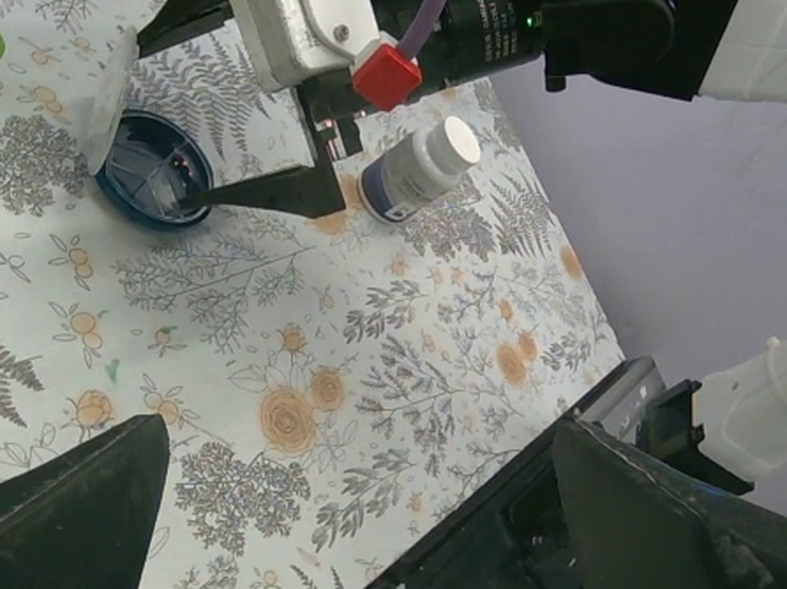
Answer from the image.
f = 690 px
Input: Align with the pill bottle: left or right? Answer in a sentence.
Output: To grasp the pill bottle, the jaws have to slide right.
Input: Would the gripper still be short of the pill bottle after advancing 50 centimeters in the direction it points? (yes/no)
Output: No.
